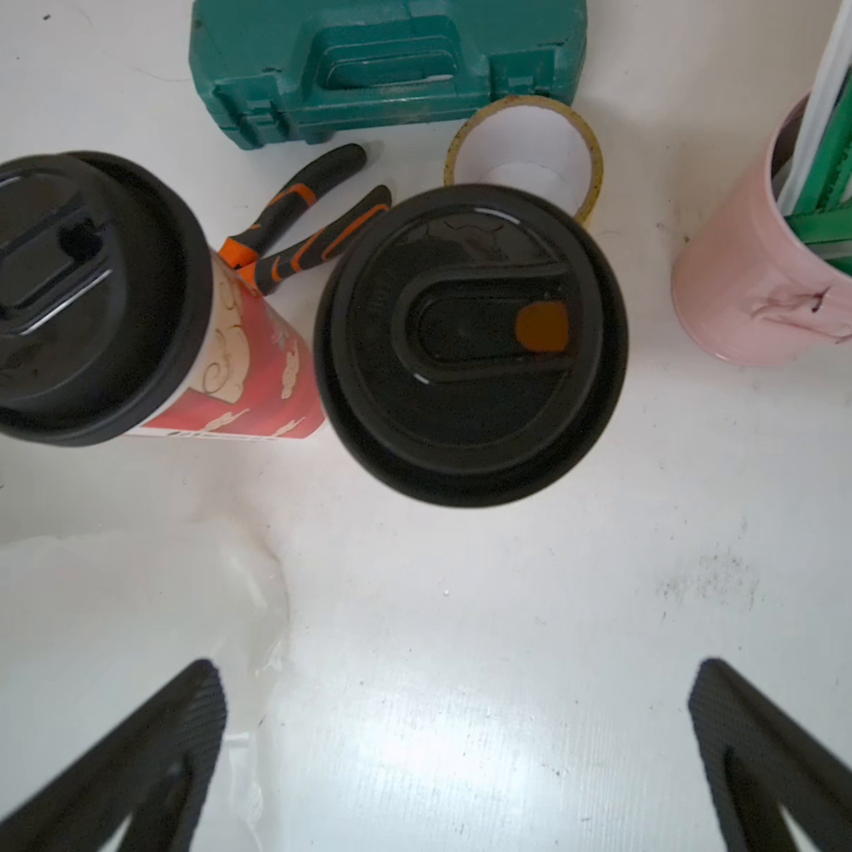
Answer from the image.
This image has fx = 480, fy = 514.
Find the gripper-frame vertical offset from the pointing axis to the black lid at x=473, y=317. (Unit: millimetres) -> 54 mm up.
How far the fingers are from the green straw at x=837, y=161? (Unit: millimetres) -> Approximately 252 mm.
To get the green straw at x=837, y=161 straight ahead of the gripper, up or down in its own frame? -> Up.
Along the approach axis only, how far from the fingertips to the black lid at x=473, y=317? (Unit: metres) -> Approximately 0.062 m.
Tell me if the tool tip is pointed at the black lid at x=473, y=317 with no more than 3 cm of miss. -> No
